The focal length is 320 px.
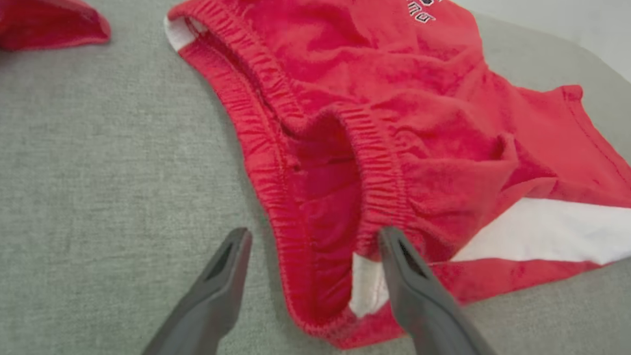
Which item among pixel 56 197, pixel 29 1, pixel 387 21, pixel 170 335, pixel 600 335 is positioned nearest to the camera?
pixel 170 335

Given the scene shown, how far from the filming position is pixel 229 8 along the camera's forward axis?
0.539 feet

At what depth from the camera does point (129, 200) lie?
12.1 centimetres

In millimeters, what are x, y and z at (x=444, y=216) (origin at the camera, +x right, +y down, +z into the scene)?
(49, 15, 120)

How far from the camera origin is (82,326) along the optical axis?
0.093 m

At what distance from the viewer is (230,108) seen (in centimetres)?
15.1

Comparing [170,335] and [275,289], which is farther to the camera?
[275,289]

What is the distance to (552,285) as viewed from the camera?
6.56 inches

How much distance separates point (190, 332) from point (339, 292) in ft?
0.215

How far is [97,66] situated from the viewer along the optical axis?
0.512 ft

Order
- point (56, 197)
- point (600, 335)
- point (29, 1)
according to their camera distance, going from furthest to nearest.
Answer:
point (600, 335) > point (29, 1) > point (56, 197)

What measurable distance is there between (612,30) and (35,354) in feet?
4.248

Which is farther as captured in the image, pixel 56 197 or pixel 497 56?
pixel 497 56

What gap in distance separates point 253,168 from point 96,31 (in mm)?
112

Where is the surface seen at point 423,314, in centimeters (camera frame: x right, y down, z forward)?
(2.5, 3.2, 7.3)

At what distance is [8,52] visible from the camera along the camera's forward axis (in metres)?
0.147

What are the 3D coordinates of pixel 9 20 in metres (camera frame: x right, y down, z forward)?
(-0.130, -0.067, 0.133)

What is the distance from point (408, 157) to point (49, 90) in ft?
0.514

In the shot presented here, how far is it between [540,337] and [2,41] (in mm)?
286

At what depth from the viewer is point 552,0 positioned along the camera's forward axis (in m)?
0.785

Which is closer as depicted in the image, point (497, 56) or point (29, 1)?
point (29, 1)

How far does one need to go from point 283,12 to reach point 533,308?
207 mm

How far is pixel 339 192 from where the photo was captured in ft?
0.463
